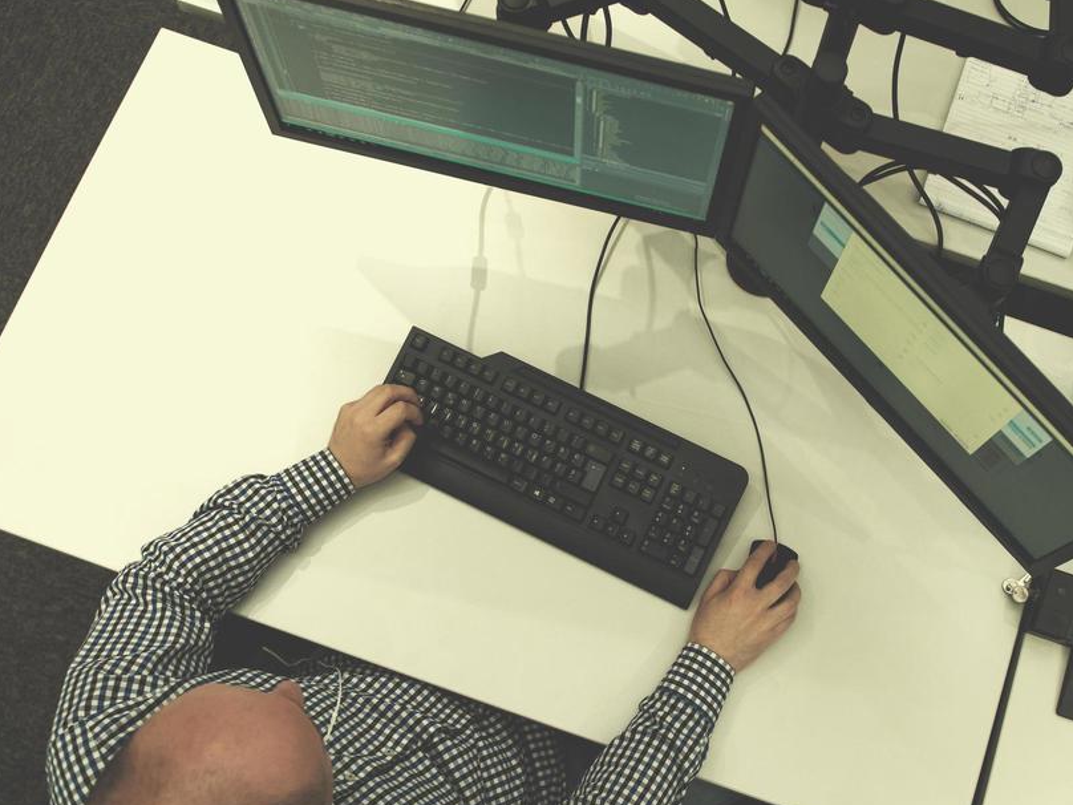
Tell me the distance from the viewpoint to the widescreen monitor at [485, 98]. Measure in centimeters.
128.1 centimeters.
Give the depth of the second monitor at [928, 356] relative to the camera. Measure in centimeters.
125.0 centimeters.
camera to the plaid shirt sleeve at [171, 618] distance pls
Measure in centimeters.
140.2 centimeters.
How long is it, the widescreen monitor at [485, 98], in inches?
20.5 inches.
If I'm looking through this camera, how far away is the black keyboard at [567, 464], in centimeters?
147.6 centimeters.
